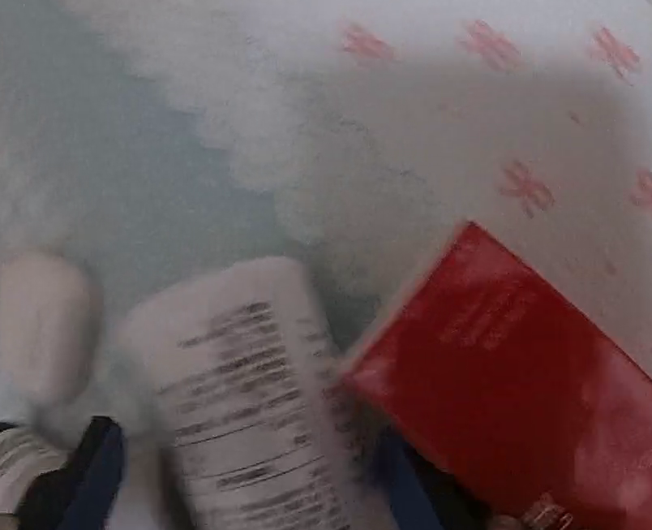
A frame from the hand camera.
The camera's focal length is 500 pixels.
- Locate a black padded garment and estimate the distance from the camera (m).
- I don't see any black padded garment in this image.
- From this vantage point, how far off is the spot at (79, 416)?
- about 0.168 m
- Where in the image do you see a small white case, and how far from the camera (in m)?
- (45, 324), 0.161 m
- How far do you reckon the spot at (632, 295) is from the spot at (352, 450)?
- about 0.079 m
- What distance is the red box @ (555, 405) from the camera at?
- about 0.083 m
